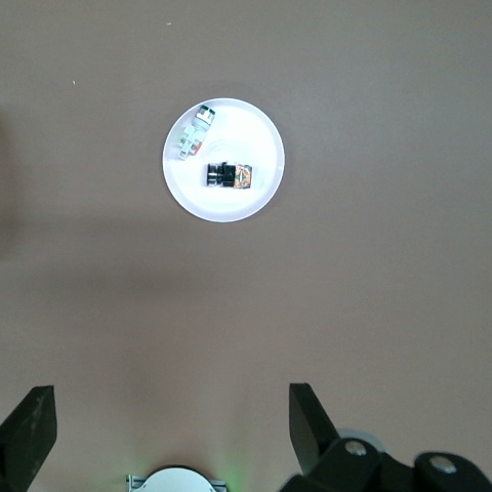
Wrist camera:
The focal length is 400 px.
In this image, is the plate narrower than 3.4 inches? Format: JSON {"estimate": false}
